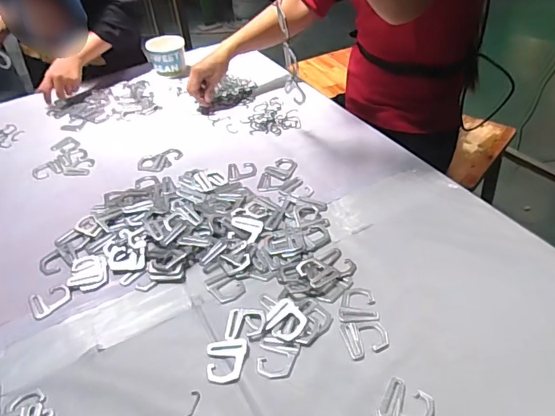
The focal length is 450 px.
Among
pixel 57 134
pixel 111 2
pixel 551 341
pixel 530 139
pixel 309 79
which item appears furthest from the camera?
pixel 530 139

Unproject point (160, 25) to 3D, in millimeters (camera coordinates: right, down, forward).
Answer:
(-507, -794, 1990)

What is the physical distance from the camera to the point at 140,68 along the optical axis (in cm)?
117.2

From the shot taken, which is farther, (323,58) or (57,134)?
(323,58)

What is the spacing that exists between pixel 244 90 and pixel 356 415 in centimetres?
77.3

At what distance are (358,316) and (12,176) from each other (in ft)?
2.279

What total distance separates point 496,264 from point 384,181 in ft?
0.746

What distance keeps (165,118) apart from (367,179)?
0.481 metres

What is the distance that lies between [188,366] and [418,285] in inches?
12.01

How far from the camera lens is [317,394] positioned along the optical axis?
487mm

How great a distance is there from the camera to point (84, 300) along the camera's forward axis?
0.622 m

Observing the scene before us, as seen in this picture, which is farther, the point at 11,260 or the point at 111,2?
the point at 111,2

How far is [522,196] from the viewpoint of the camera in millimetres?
1769

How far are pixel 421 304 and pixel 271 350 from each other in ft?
0.645

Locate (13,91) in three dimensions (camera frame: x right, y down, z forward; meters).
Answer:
(-1.186, -0.526, 2.092)

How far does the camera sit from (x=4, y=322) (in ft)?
1.983

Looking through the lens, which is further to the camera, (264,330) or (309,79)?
(309,79)

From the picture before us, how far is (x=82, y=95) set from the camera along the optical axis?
108.2cm

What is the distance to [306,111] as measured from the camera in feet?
3.139

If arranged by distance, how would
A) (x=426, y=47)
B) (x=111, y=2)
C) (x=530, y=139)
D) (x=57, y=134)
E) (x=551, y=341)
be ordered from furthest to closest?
(x=530, y=139)
(x=111, y=2)
(x=57, y=134)
(x=426, y=47)
(x=551, y=341)

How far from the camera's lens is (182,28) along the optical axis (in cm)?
171.2

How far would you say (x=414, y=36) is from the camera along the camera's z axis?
83.6 cm

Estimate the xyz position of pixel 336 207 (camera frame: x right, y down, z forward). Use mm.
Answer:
(94, 0, 713)
